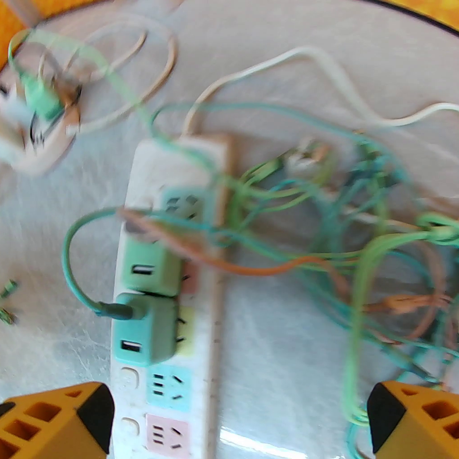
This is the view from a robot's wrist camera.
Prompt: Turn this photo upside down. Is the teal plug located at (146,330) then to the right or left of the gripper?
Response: Right.

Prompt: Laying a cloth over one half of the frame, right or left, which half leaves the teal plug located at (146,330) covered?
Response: Left.

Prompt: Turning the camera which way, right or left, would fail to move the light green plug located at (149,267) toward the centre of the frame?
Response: Right.

